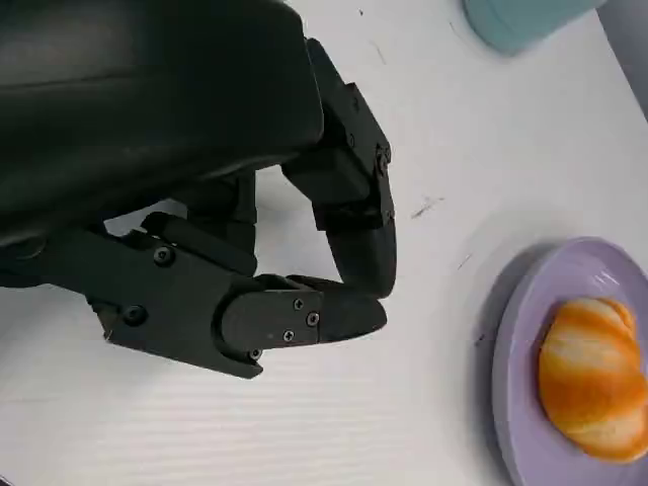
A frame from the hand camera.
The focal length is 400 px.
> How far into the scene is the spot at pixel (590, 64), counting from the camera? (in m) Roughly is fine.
0.34 m.
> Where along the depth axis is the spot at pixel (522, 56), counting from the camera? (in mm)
296 mm.
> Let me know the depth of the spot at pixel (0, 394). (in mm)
141 mm.
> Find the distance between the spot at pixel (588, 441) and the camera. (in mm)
237 mm.
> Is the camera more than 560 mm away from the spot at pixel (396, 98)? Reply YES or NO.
NO.
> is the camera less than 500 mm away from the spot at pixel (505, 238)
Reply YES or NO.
YES.
